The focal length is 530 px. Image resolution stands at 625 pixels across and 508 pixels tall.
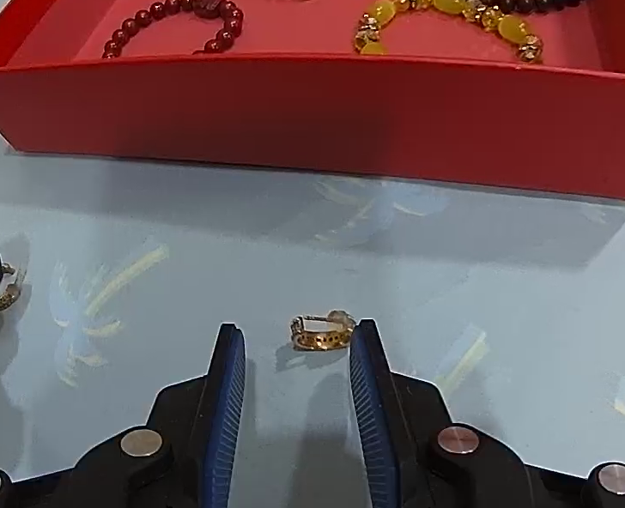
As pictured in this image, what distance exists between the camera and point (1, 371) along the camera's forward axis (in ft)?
0.507

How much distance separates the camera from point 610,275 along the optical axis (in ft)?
0.452

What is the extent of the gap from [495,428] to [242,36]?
0.178 m

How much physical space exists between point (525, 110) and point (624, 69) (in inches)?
2.64

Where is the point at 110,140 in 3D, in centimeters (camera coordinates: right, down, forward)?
(-7.2, -4.0, 17.7)

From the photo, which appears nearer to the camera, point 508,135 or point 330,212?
point 508,135

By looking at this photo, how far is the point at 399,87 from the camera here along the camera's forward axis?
0.126 metres

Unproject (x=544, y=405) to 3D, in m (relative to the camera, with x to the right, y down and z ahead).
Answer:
(0.060, 0.040, 0.126)

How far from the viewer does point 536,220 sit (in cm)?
15.0

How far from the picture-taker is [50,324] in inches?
6.31

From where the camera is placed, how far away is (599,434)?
119mm

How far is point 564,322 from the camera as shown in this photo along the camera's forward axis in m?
0.135

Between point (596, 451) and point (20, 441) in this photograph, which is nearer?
point (596, 451)

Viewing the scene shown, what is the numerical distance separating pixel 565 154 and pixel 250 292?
9.8cm

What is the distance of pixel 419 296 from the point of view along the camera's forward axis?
146mm

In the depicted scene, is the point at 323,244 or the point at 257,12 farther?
the point at 257,12

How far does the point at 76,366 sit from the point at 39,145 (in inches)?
3.76

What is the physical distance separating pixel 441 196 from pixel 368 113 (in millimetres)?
38

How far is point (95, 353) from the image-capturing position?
0.504ft

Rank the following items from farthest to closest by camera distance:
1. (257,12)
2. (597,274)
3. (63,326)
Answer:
(257,12) > (63,326) > (597,274)

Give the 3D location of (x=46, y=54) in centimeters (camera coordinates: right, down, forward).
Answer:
(-11.9, -8.8, 20.4)

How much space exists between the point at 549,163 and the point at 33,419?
17.3cm

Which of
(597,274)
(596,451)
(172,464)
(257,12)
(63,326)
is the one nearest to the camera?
(172,464)
